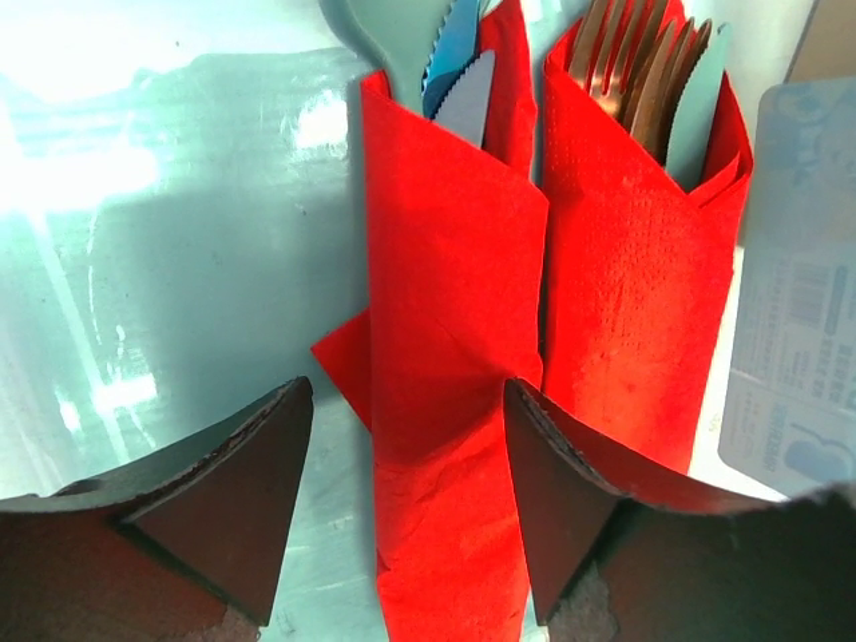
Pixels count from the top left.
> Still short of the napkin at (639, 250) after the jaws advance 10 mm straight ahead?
Yes
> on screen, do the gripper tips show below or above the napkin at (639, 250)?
Below
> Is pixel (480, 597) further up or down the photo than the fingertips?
Down
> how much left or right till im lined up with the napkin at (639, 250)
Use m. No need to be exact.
0.06 m right
